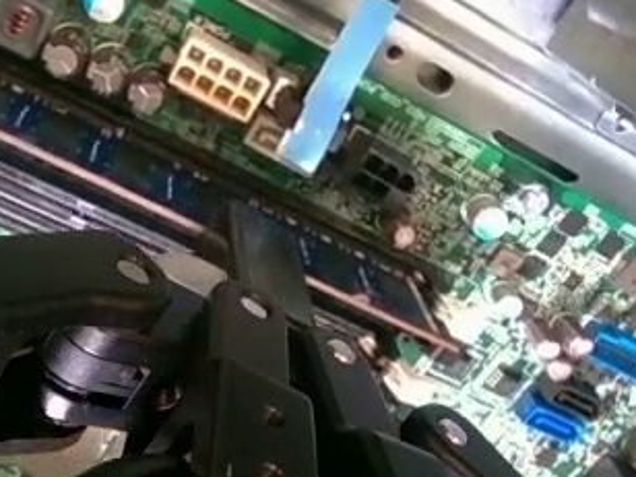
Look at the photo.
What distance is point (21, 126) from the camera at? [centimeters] 14.7 cm.
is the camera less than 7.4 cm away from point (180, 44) Nope.
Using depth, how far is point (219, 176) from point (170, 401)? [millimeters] 77 mm.
